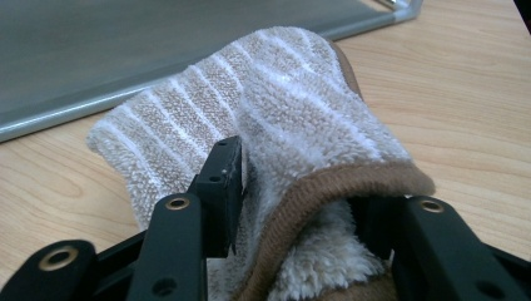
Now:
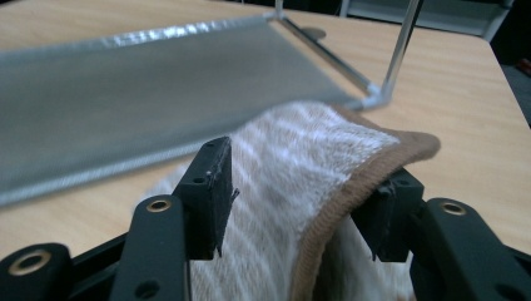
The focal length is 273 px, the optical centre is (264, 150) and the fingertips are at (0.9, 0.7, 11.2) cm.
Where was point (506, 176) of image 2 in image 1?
[518, 114]
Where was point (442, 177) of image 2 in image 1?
[446, 114]
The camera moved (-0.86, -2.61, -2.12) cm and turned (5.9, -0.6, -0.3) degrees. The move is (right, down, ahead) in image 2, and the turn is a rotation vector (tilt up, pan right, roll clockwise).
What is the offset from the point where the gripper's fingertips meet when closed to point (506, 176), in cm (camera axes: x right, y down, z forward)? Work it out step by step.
In image 1: (518, 114)
Lens distortion: small
Without the rotation = (518, 114) rotated by (-5.9, 0.6, 0.3) degrees = (521, 143)
Parallax in y = 143 - 176 = -33 px
Pixels from centre = 143 - 150 = -7 px
Depth = (focal length * move down - pixels from centre * move ahead) / parallax = (273 * (-2.61) - (-7) * (-2.12)) / (-33) = (-712.53 - 14.84) / (-33) = -727.37 / (-33) = 22.0 cm
Right of the camera ≈ 19.7 cm
Down from the camera ≈ 2.1 cm
Offset = (right, down, depth) - fingertips = (19.7, 2.1, 22.0) - (0.9, 0.7, 11.2) = (18.8, 1.4, 10.8) cm
Would closing now pinch that exact spot? no
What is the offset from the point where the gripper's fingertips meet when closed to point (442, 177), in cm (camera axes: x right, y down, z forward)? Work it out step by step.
In image 1: (446, 114)
Lens distortion: small
Without the rotation = (446, 114) rotated by (-5.9, 0.6, 0.3) degrees = (449, 143)
Parallax in y = 143 - 177 = -34 px
Pixels from centre = 143 - 150 = -7 px
Depth = (focal length * move down - pixels from centre * move ahead) / parallax = (273 * (-2.61) - (-7) * (-2.12)) / (-34) = (-712.53 - 14.84) / (-34) = -727.37 / (-34) = 21.4 cm
Right of the camera = (x - centre x) * depth / focal length = (442 - 264) * 21.4 / 273 = 14.0 cm
Down from the camera = (y - centre y) * depth / focal length = (177 - 150) * 21.4 / 273 = 2.1 cm
Offset = (right, down, depth) - fingertips = (14.0, 2.1, 21.4) - (0.9, 0.7, 11.2) = (13.1, 1.4, 10.2) cm
Would closing now pinch that exact spot? no
